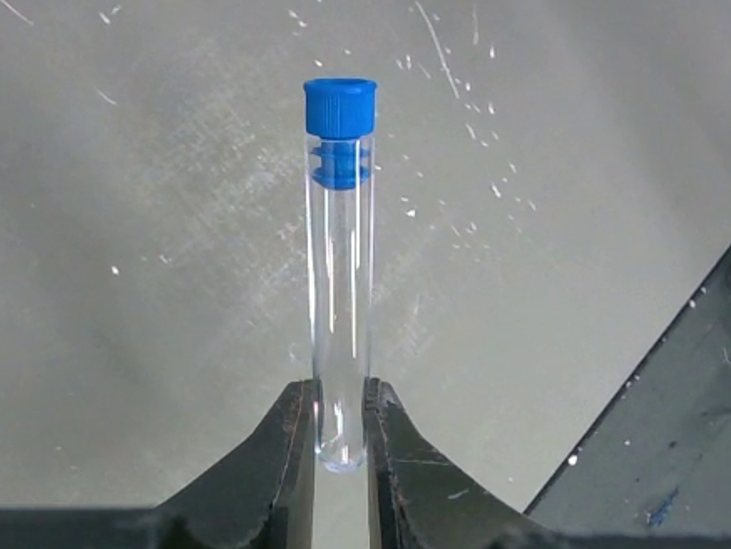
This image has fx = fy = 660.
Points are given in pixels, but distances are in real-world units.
The vector from the spot at pixel [392, 451] to the spot at pixel [500, 360] has a length of eighteen centimetres.
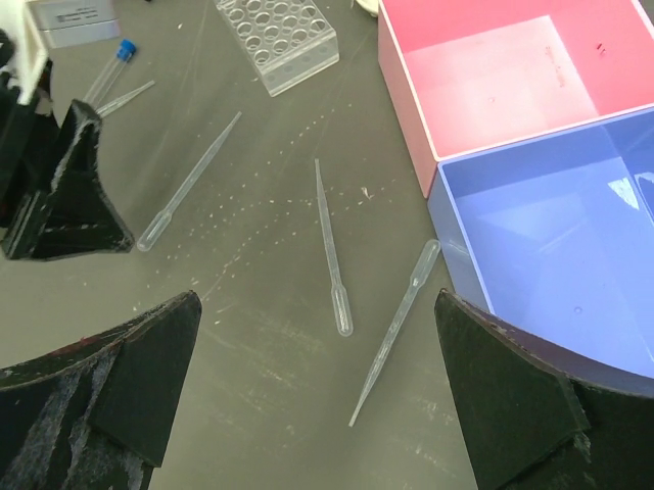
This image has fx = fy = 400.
The vector from the spot at pixel [606, 335] to the spot at pixel [19, 406] has a length of thirty-four centimetres.
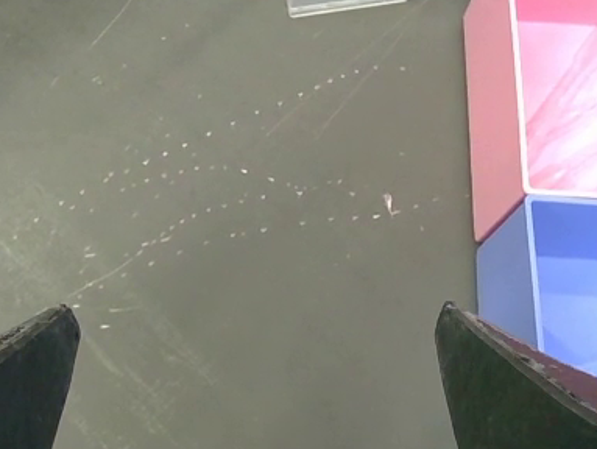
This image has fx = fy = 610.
The vector from the spot at pixel [376, 351] to the spot at pixel [41, 194] has a length of twenty centimetres.
